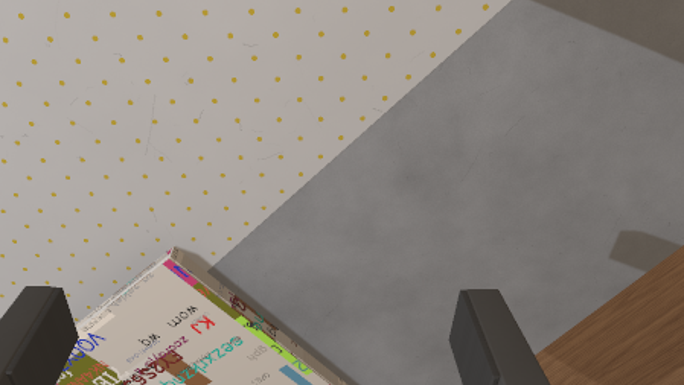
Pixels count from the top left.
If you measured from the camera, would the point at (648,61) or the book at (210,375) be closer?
the point at (648,61)

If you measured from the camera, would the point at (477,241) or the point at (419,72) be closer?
the point at (419,72)

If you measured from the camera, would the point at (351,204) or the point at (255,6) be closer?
the point at (255,6)

